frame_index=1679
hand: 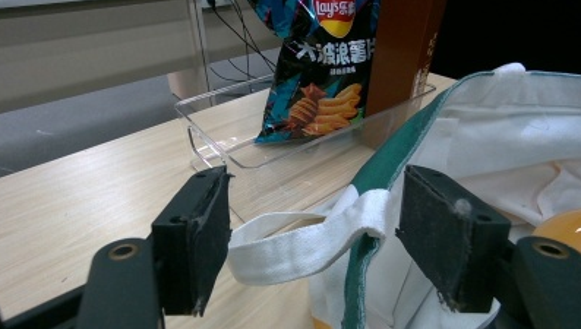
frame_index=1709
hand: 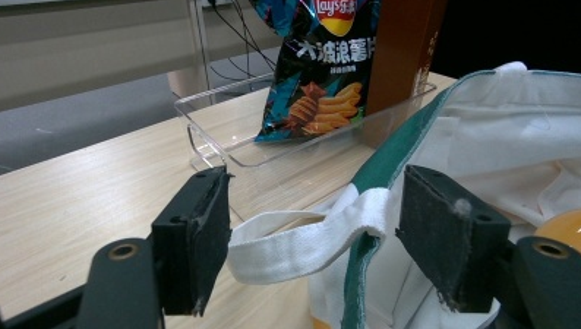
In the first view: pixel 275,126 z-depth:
410 millimeters
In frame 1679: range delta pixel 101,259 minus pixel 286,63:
-291 millimeters
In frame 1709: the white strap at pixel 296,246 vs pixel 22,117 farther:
Pixel 22,117
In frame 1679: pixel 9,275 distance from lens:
348 millimeters
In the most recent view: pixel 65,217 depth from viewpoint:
409 millimeters
